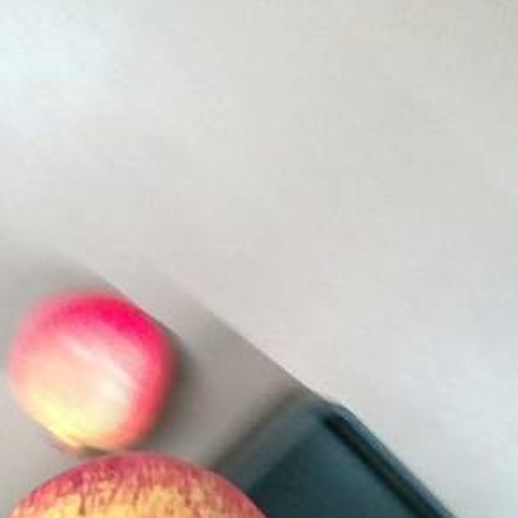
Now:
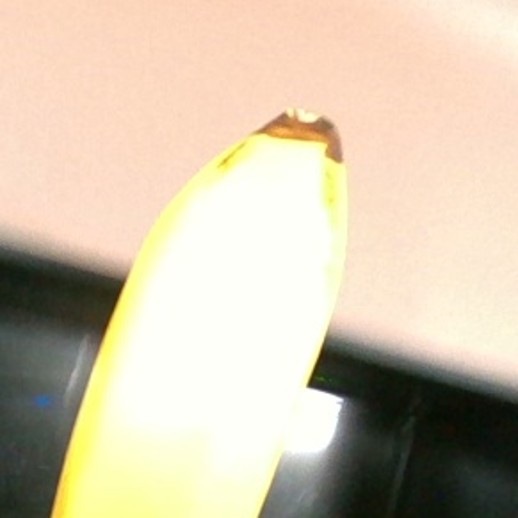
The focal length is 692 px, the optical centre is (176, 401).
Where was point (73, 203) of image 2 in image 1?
out of view
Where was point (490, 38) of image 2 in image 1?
out of view
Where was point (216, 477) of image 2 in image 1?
out of view
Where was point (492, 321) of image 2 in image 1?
out of view
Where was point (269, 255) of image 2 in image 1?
out of view
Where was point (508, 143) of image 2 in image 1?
out of view
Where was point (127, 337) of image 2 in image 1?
out of view
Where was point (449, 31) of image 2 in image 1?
out of view
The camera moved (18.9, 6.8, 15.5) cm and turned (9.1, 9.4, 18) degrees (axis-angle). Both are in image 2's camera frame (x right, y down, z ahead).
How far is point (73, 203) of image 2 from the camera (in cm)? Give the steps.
Same point in image 1: out of view, so can't triangulate
Depth by eye: about 25.9 cm
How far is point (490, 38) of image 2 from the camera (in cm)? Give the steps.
Same point in image 1: out of view, so can't triangulate
Depth by eye: about 28.3 cm
